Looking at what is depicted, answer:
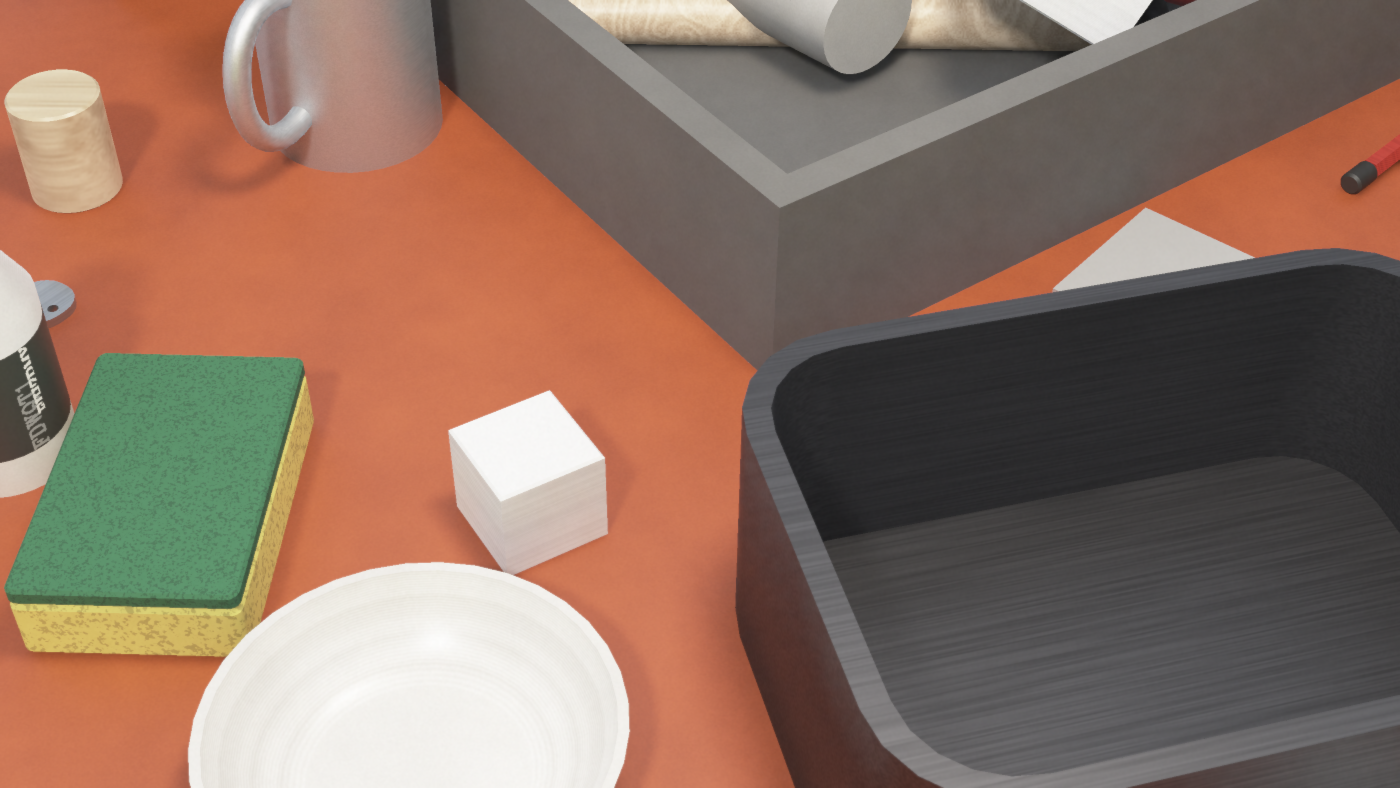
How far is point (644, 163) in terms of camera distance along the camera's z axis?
25.18 inches

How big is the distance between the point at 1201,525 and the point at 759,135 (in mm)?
252

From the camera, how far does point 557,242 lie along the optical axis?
683 mm

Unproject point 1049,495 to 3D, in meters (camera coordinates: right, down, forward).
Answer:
(0.112, 0.032, 0.582)

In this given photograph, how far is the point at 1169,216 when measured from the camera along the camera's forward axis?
2.290ft

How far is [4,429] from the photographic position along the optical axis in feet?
1.856

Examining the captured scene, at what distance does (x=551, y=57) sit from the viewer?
26.27 inches

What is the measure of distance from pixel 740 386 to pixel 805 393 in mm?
107

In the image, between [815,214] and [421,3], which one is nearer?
[815,214]

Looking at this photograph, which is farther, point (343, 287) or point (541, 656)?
point (343, 287)

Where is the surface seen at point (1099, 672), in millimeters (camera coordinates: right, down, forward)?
(117, 81, 531)

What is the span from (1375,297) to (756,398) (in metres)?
0.197

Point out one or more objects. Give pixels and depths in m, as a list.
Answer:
- mug (336, 80): 0.685 m
- cylinder (64, 140): 0.671 m

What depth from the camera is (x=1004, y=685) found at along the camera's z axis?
1.729 feet

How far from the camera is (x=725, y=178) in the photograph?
0.596 m

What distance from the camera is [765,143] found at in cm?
72.6

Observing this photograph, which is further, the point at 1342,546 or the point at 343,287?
the point at 343,287

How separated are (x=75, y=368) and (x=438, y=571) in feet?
0.602
